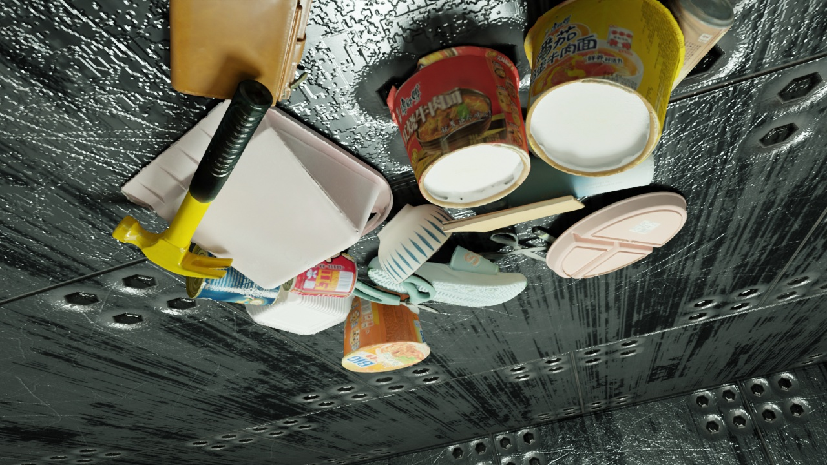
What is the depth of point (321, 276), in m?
0.819
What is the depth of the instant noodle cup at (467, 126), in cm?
58.9
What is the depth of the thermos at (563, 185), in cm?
72.1
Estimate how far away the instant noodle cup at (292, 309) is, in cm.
94.7
